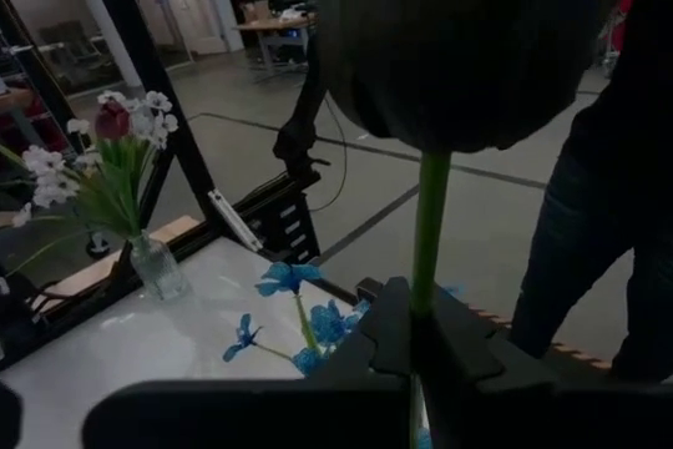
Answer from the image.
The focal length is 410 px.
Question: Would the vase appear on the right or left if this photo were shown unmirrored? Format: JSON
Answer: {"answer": "left"}

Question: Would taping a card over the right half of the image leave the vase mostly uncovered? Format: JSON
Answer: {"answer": "yes"}

